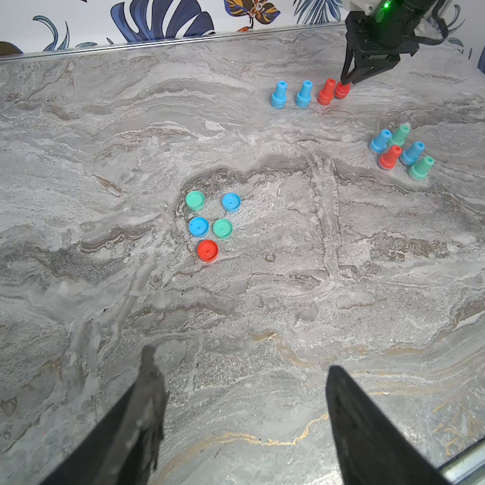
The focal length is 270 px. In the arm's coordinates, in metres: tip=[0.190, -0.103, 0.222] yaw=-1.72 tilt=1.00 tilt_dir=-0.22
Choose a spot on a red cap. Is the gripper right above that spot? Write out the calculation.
Red cap: at (207, 250)
Spot straight below the gripper: (222, 391)
Offset right in the picture ~ -0.024 m
Offset up in the picture ~ 0.147 m
Picture right, in the arm's axes = (cos(yaw), sin(yaw)) = (cos(-1.72), sin(-1.72)) = (-0.149, -0.989)
Picture up, in the arm's axes = (-sin(yaw), cos(yaw)) = (0.989, -0.149)
Move = offset right * picture right + offset up * picture up = -0.024 * (-0.149, -0.989) + 0.147 * (0.989, -0.149) = (0.149, 0.002) m
New position = tip + move = (0.190, -0.103) + (0.149, 0.002) = (0.339, -0.101) m
Length of the move = sqrt(0.149**2 + 0.002**2) = 0.149 m
Lined up (within 0.02 m)? 0.149 >= 0.02, so no
